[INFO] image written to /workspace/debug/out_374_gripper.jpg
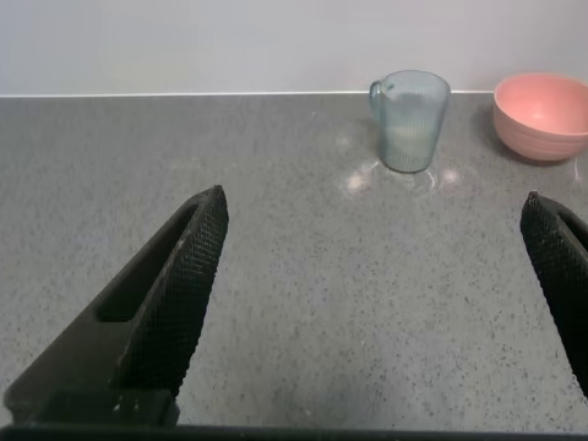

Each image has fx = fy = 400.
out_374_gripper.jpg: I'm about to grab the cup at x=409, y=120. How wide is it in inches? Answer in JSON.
{"value_in": 3.5}
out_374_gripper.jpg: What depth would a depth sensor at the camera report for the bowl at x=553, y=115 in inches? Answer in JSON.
{"value_in": 21.9}
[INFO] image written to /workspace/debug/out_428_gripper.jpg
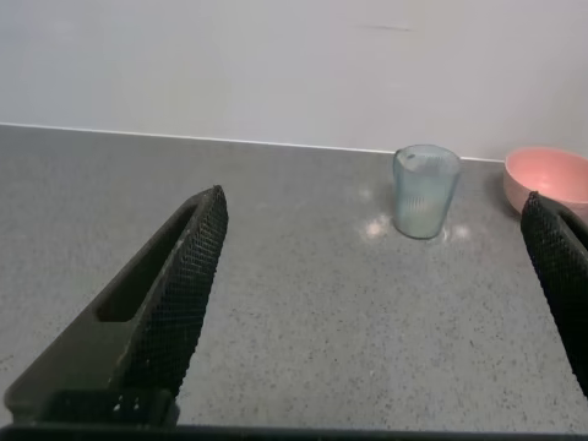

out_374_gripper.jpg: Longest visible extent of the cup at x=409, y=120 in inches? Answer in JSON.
{"value_in": 5.0}
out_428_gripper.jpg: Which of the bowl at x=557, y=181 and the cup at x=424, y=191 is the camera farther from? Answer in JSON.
{"value": "bowl"}
